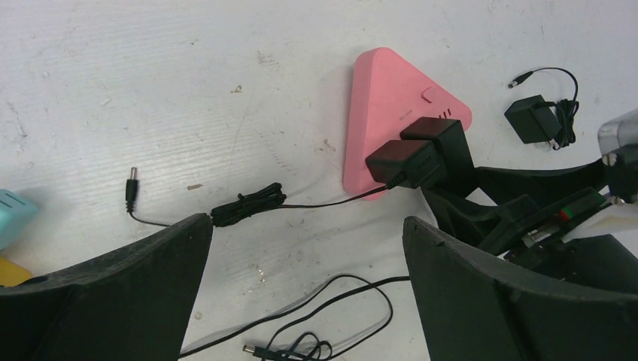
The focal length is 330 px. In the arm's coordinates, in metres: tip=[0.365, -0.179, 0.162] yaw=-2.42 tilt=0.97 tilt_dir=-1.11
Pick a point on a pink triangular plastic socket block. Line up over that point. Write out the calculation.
Pink triangular plastic socket block: at (397, 95)
Where the gripper would land: (255, 208)
Gap right in the image ≈ 0.116 m
Gap up in the image ≈ 0.100 m
Image right, in the arm's axes = (cos(yaw), sin(yaw)) = (cos(-2.42), sin(-2.42)) = (-0.751, -0.661)
Image up, in the arm's axes = (-sin(yaw), cos(yaw)) = (0.661, -0.751)
Move = gap right * image right + gap up * image up = 0.116 * (-0.751, -0.661) + 0.100 * (0.661, -0.751) = (-0.021, -0.152) m
New position = tip + move = (0.365, -0.179) + (-0.021, -0.152) = (0.344, -0.331) m
Distance to move = sqrt((-0.021)^2 + (-0.152)^2) = 0.153 m
Lined up to begin with (within 0.02 m)? 0.153 >= 0.02, so no
